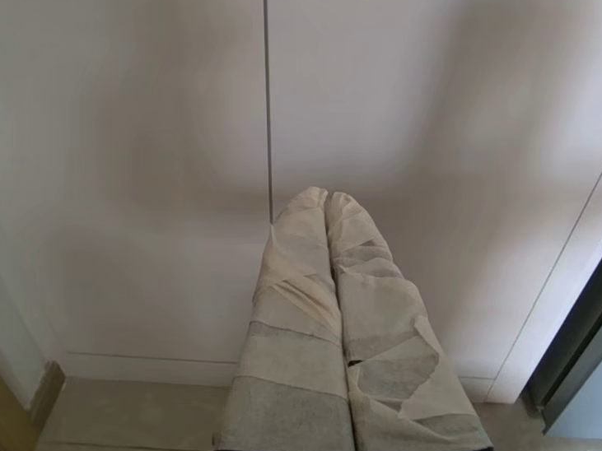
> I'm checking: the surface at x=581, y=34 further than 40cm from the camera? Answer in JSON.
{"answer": true}
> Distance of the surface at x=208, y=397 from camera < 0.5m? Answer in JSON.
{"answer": false}
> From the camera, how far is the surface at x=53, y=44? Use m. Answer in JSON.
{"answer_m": 0.632}
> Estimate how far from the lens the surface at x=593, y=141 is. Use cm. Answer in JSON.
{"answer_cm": 72.5}
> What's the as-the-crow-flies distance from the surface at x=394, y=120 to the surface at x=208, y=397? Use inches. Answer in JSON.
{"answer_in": 29.6}
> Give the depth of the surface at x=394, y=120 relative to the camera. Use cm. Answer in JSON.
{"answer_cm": 70.5}
